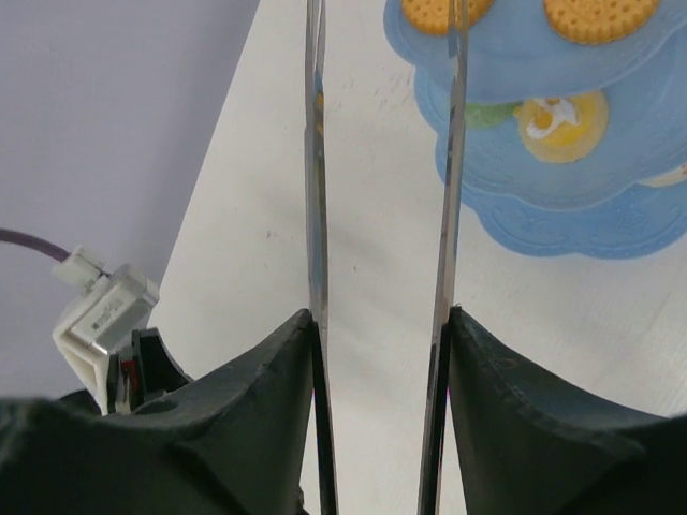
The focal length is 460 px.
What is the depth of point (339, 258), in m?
0.513
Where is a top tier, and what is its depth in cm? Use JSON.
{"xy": [527, 64], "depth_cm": 20.9}
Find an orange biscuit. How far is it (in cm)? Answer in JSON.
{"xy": [590, 21], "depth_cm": 19.6}
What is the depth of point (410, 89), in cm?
48.0
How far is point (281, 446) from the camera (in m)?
0.093
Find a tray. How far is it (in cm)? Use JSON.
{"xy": [680, 90], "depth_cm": 26.7}
